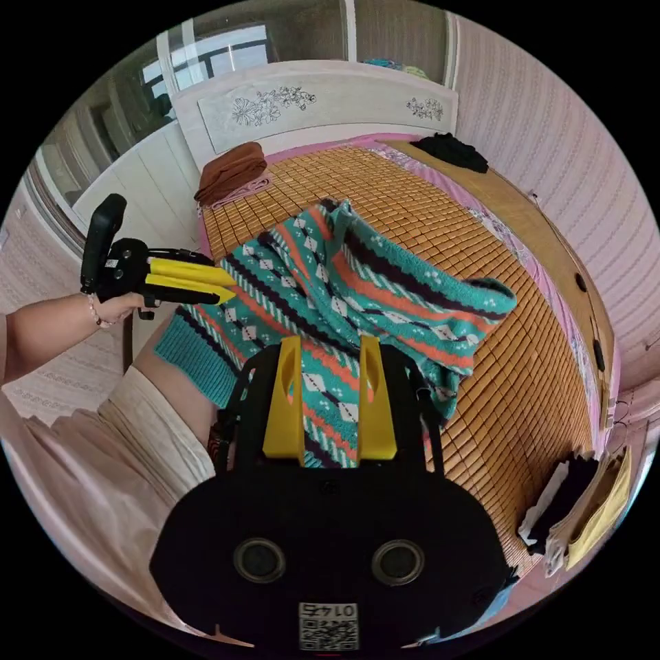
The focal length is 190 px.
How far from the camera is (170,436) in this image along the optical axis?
0.987ft

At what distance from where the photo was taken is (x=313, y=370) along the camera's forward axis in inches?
14.12

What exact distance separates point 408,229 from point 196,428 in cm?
82.0

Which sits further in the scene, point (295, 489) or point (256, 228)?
point (256, 228)

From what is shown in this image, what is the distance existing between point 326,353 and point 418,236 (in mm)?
488

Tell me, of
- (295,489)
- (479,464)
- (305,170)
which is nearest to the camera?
(295,489)

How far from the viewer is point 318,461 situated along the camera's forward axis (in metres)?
0.319

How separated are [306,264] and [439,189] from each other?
2.657ft

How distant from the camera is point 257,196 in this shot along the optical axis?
0.625m

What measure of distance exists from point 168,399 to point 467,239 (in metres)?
1.037

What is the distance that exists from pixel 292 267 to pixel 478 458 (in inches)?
25.26

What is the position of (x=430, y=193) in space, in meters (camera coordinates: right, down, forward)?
(0.448, -0.632, 0.637)

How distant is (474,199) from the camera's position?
2.156 feet

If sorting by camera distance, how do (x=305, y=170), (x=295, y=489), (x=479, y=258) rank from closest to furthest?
(x=295, y=489) → (x=479, y=258) → (x=305, y=170)

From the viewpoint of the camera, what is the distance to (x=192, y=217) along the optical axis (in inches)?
44.09

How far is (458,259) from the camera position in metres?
0.499

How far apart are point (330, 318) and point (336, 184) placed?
0.633 meters

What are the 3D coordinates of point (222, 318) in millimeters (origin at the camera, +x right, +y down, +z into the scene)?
(-258, -44, 421)

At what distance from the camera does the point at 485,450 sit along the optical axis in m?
0.320

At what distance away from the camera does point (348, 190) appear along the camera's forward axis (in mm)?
619

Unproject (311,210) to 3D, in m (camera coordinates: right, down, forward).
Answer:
(-0.053, -0.381, 0.504)

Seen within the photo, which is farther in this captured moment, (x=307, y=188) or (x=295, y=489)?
(x=307, y=188)

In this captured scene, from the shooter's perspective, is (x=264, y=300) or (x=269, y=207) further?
(x=269, y=207)
